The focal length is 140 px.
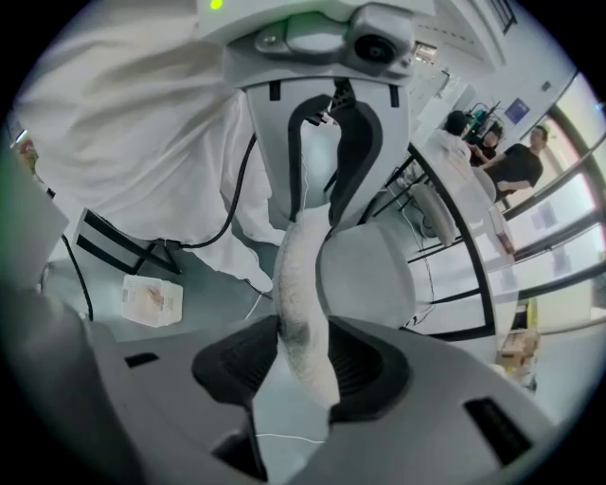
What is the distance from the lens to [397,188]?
4.409 feet

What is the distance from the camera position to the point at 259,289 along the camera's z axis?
2.690 feet

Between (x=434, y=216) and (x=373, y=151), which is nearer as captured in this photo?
(x=373, y=151)

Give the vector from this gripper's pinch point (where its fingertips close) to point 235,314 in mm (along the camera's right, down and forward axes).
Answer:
(-418, 367, 665)

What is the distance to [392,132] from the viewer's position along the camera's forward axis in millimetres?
61

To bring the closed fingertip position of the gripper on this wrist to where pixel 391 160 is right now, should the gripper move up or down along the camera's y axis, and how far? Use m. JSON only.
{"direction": "up", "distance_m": 0.105}

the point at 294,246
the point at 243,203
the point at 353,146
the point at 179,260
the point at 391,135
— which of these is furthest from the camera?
the point at 179,260

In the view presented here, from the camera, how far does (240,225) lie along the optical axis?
961 millimetres

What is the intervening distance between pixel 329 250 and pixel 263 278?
1.572 feet

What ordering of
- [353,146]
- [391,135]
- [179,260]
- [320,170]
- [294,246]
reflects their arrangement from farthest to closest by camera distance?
[320,170], [179,260], [294,246], [353,146], [391,135]

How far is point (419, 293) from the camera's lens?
1.01 meters

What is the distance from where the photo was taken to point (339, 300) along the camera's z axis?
471 mm

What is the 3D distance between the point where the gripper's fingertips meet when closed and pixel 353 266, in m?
0.45

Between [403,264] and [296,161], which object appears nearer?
[296,161]

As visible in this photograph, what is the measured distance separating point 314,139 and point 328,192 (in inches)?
31.77

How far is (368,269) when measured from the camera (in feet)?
1.68

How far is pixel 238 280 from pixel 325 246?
2.040ft

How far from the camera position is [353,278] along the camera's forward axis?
501mm

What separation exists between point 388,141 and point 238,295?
955mm

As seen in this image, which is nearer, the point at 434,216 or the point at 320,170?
the point at 434,216

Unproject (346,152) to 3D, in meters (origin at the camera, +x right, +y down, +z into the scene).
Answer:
(0.030, -0.068, 0.091)

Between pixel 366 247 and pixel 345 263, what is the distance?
115 mm

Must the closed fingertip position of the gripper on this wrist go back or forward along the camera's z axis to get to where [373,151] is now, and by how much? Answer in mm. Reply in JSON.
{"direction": "back", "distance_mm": 37}

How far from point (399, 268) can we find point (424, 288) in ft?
2.98

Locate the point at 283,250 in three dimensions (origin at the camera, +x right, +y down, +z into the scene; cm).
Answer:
(-1.9, 0.5, 12.3)

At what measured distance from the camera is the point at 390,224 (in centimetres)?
116.7

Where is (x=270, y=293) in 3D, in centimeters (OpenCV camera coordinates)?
(-21.6, 29.9, 84.8)
